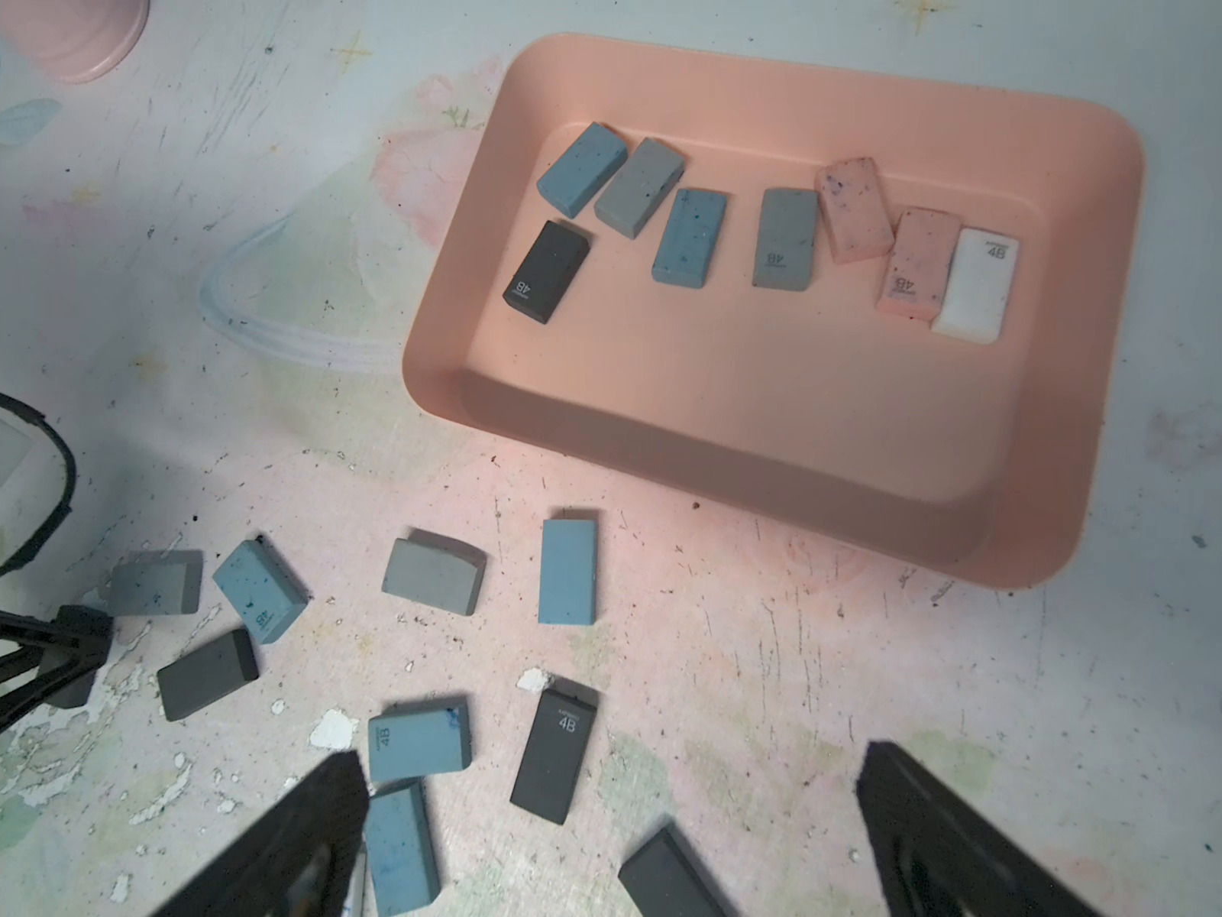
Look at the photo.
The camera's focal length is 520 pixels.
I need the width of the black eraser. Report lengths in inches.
1.0
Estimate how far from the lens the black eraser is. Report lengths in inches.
8.7
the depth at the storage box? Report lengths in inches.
9.5
